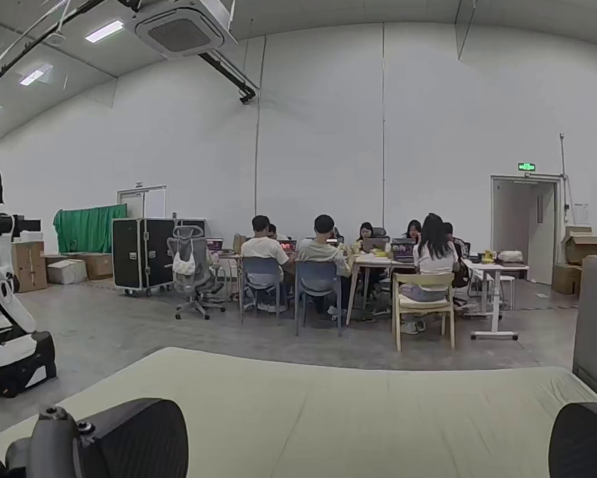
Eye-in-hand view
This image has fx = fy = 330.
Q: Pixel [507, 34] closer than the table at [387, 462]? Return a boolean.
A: False
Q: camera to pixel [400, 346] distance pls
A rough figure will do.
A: Around 287 cm
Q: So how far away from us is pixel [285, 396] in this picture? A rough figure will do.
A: Around 112 cm
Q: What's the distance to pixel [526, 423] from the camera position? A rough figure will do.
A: Around 72 cm
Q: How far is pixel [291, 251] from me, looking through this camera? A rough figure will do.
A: Around 403 cm
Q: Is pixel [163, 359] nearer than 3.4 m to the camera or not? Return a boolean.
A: True
